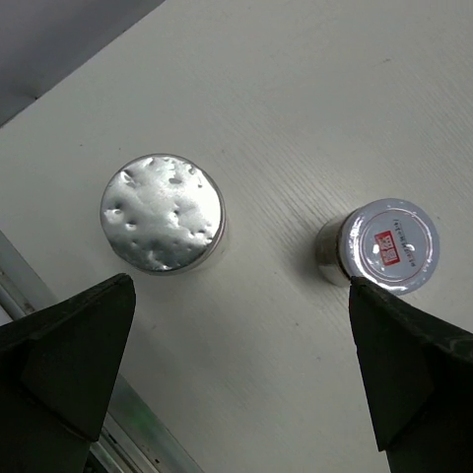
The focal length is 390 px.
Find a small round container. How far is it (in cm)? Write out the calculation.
Pixel: (164, 212)
Endpoints: (101, 214), (225, 214)
Apparent span = 225 − 101 = 124 px
True span ≈ 5.8 cm
Depth = focal length × true span ÷ apparent span = 390 × 5.8 ÷ 124 = 18.2 cm
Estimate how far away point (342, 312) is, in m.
0.330
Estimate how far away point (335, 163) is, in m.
0.338
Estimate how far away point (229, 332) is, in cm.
32.5
